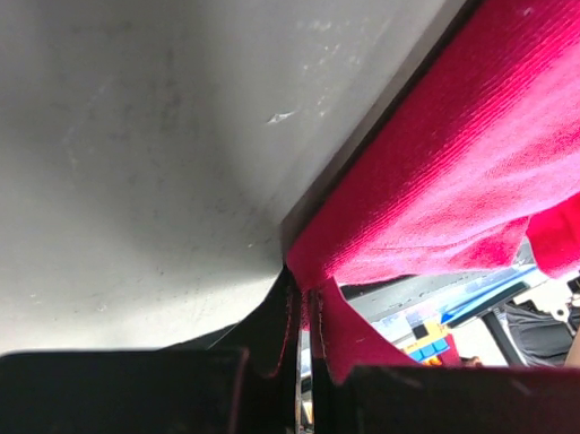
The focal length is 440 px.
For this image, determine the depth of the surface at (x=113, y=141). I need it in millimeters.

~59 millimeters.

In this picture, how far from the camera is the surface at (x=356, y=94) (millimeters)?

~71 millimeters.

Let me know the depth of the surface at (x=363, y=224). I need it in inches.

~3.9 inches.

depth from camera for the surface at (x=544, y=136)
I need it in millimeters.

~95 millimeters.

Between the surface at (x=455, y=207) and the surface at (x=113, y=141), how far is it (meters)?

~0.093 meters.

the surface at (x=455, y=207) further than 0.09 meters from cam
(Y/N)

Y.

